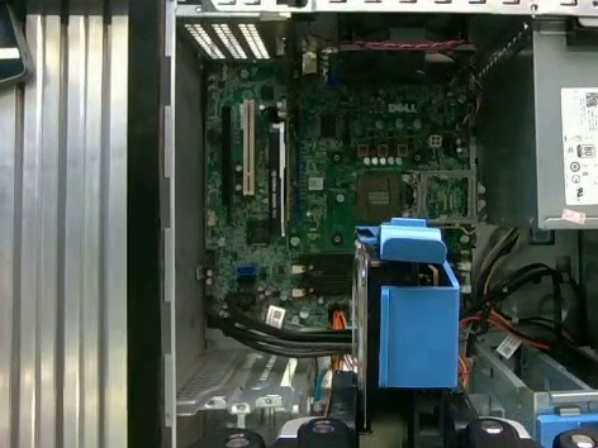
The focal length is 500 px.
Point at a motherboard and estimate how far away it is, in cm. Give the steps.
Location: (332, 143)
Edges: (207, 189), (480, 189)
Size in pixels = 480 - 207 = 273 px
Physical size ~ 24.5 cm
Distance = focal length * physical size / size in pixels = 500 * 24.5 / 273 = 44.9 cm
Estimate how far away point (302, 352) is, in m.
0.382
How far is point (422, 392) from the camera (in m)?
0.130
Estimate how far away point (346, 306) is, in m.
0.450
